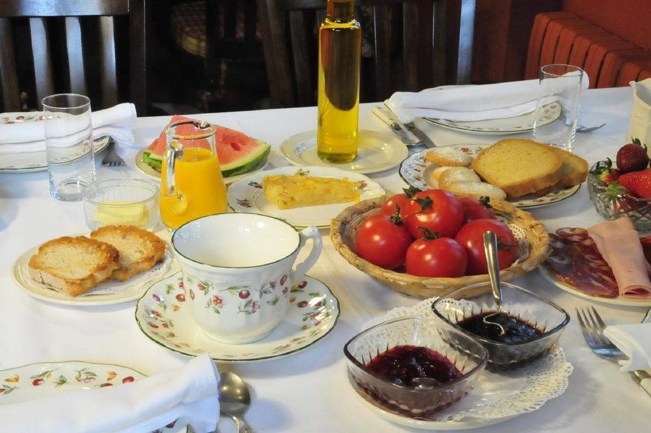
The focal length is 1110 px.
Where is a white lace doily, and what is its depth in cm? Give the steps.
Position in the image: (501, 384)
Opposite edges: (362, 327), (558, 396)
Size in pixels = √((558 - 362)² + (396 - 327)²) = 208 px
Real size ≈ 16.5 cm
Depth = focal length · real size / size in pixels = 1110 · 16.5 / 208 = 88.1 cm
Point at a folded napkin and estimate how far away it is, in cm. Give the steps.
Position in the image: (470, 101)
Opposite edges: (390, 107), (587, 87)
Size in pixels = √((587 - 390)² + (107 - 87)²) = 198 px
Real size ≈ 26.0 cm
Depth = focal length · real size / size in pixels = 1110 · 26.0 / 198 = 145.8 cm
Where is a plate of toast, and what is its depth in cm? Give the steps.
Position in the image: (499, 171)
Opposite edges: (400, 167), (585, 175)
Size in pixels = √((585 - 400)² + (175 - 167)²) = 185 px
Real size ≈ 20.5 cm
Depth = focal length · real size / size in pixels = 1110 · 20.5 / 185 = 123.0 cm
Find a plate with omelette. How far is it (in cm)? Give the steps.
Position in the image: (301, 193)
Opposite edges: (228, 197), (383, 190)
Size in pixels = √((383 - 228)² + (197 - 190)²) = 155 px
Real size ≈ 16.7 cm
Depth = focal length · real size / size in pixels = 1110 · 16.7 / 155 = 119.6 cm
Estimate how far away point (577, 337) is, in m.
0.970
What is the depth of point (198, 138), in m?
1.134
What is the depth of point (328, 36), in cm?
126.6
